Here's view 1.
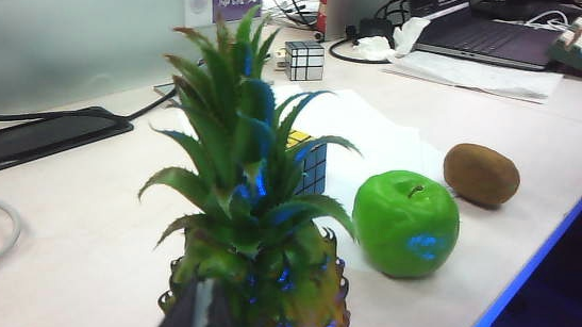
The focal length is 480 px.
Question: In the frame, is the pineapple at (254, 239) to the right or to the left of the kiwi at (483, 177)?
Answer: Left.

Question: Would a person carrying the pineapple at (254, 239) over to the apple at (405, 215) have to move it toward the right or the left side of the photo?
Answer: Right.

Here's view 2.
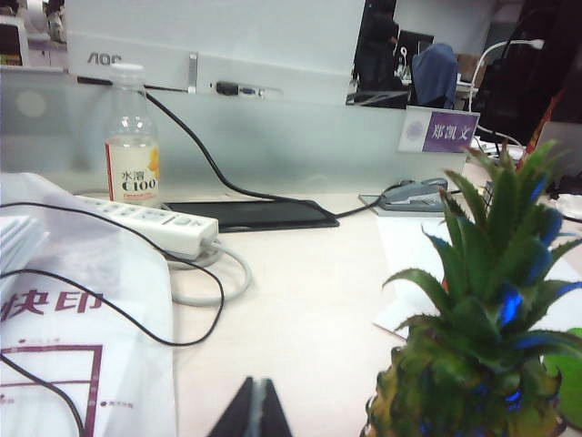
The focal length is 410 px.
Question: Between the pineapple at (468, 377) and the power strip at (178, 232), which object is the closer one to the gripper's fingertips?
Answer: The pineapple.

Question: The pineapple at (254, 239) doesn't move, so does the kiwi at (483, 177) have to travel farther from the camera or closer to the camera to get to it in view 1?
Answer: Closer.

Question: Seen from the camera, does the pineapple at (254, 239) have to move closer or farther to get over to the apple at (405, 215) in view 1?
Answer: Farther.

